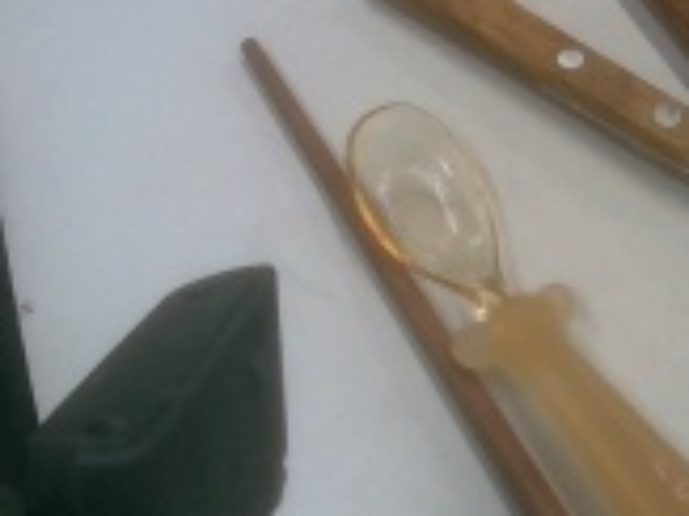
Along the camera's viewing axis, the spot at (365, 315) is 19.0 cm out.
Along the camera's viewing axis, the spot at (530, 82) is 21.1 cm out.
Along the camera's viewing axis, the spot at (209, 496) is 7.9 cm out.
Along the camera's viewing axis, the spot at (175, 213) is 21.0 cm out.
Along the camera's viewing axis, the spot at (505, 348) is 17.4 cm out.
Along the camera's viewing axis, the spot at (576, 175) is 20.1 cm out.
